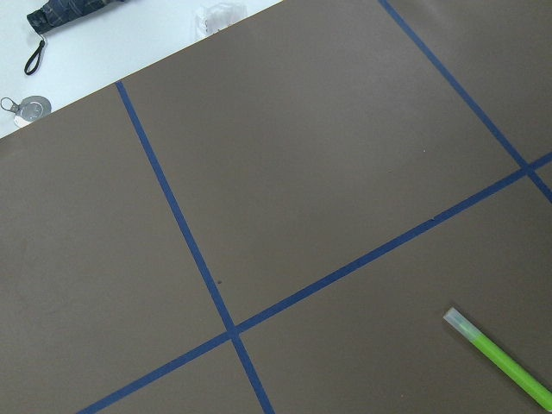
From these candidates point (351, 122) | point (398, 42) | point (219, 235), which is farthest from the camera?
point (398, 42)

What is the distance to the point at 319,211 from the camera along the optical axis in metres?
0.50

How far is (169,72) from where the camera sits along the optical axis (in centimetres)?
59.0

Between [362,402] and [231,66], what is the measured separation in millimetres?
467

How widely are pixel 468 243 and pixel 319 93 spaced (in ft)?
0.89

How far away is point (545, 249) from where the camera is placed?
455 mm

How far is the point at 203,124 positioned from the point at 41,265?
10.91 inches

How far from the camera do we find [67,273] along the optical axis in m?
0.50

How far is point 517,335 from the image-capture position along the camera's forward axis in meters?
0.43

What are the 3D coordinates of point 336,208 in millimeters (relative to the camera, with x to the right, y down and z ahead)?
(75, -1, 496)

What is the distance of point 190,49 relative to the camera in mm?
599

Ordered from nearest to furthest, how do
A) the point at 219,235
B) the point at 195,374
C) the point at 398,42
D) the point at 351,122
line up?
the point at 195,374
the point at 219,235
the point at 351,122
the point at 398,42

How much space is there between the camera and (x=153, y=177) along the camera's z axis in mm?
535

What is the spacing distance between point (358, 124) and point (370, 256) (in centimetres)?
17.8

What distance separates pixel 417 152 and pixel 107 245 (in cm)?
41.2

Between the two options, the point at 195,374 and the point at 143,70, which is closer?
the point at 195,374

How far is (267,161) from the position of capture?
1.727 feet

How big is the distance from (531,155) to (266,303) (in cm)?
37.3

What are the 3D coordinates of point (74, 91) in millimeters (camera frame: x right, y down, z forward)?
(-364, -212, 723)

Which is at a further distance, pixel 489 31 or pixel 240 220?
pixel 489 31

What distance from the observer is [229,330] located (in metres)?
0.46

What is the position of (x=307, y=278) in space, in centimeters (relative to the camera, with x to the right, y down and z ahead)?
(3.7, 8.2, 47.1)
